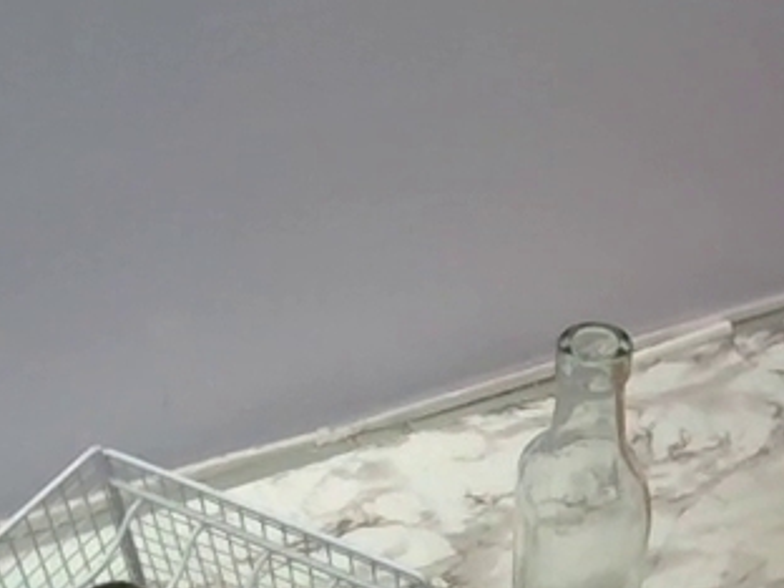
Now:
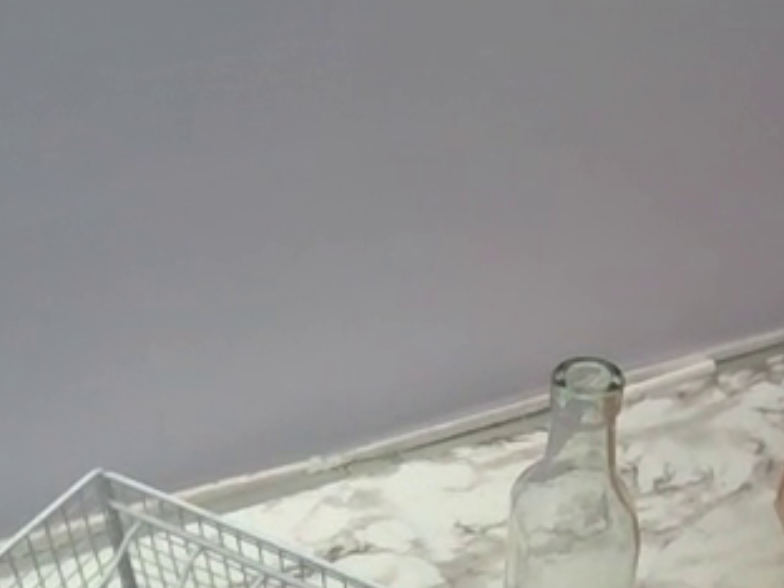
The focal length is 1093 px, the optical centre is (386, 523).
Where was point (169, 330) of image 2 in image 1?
[170, 302]
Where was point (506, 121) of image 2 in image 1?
[512, 78]
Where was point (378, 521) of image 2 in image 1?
[387, 493]
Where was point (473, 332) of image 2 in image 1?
[482, 298]
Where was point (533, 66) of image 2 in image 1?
[539, 20]
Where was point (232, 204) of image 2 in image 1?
[231, 171]
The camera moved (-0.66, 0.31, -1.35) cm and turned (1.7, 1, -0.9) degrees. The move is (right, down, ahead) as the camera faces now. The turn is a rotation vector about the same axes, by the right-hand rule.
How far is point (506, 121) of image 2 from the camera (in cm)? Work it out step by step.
In image 1: (512, 78)
Lens distortion: small
With the camera's turn undone = (512, 78) rotated by (-1.7, -1, 0.9) degrees = (498, 118)
Disparity in x = 498 - 506 = -8 px, too small to triangulate
Depth by eye: about 71.4 cm
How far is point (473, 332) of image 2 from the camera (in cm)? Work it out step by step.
In image 1: (482, 298)
Lens distortion: small
With the camera's turn undone = (482, 298) rotated by (-1.7, -1, 0.9) degrees = (466, 333)
Disparity in x = 466 - 473 = -7 px, too small to triangulate
Depth by eye: about 81.7 cm
